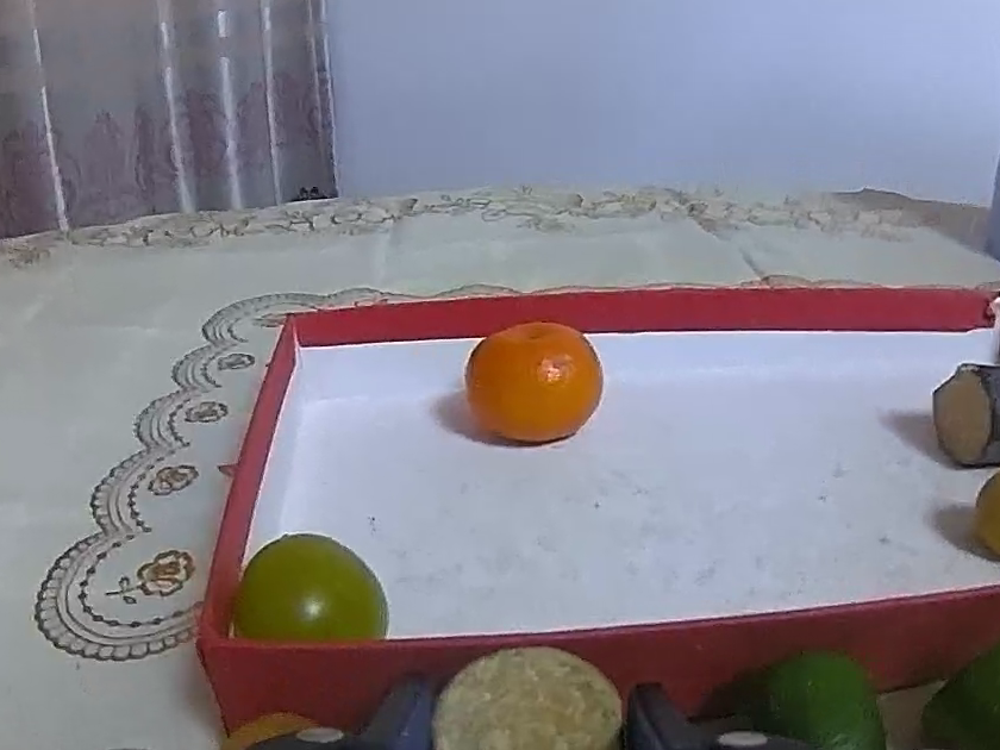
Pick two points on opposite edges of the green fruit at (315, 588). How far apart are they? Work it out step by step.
True span ≈ 3.2 cm
Opposite edges: (238, 588), (382, 588)
Span in pixels = 382 - 238 = 144 px
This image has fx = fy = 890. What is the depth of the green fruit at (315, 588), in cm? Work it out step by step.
Depth = focal length · true span / span in pixels = 890 · 3.2 / 144 = 19.8 cm
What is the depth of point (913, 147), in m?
1.07
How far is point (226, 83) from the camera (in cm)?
112.8
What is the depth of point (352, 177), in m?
1.33
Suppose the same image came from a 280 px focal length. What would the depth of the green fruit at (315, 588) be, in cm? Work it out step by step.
Depth = focal length · true span / span in pixels = 280 · 3.2 / 144 = 6.2 cm
